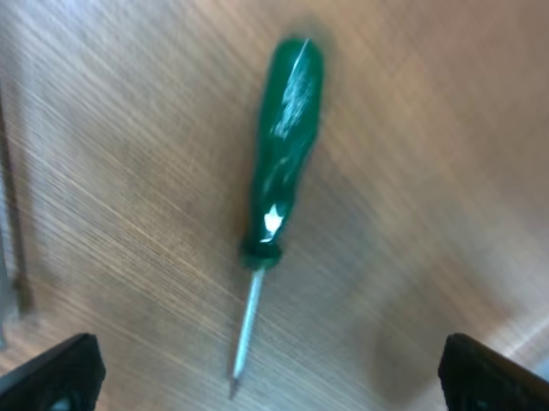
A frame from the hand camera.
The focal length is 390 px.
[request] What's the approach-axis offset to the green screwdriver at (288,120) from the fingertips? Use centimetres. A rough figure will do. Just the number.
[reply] 4
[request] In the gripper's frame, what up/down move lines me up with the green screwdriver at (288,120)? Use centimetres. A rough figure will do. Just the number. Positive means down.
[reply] -5
